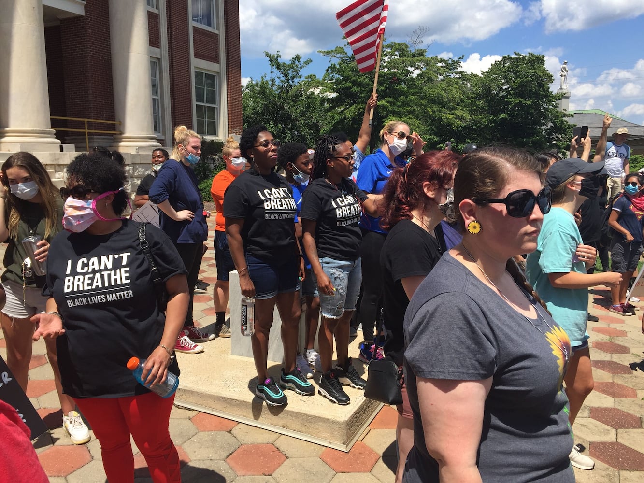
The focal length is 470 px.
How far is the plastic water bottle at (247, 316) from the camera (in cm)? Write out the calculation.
Endpoints: (248, 297), (247, 336)
Physical size ~ 28.7 cm
Size in pixels = sqrt((248 - 247)**2 + (336 - 297)**2) = 39 px
Depth = focal length * physical size / size in pixels = 470 * 28.7 / 39 = 345.9 cm
